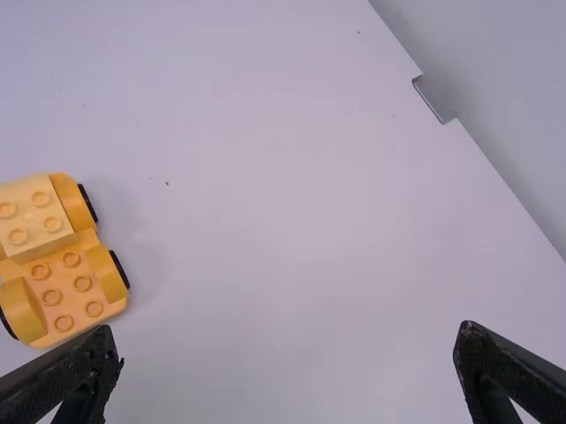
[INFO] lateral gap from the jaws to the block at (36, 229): left 133 millimeters
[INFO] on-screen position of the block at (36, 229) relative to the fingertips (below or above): above
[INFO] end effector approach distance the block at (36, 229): 90 millimeters
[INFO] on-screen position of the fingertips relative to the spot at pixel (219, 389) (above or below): above
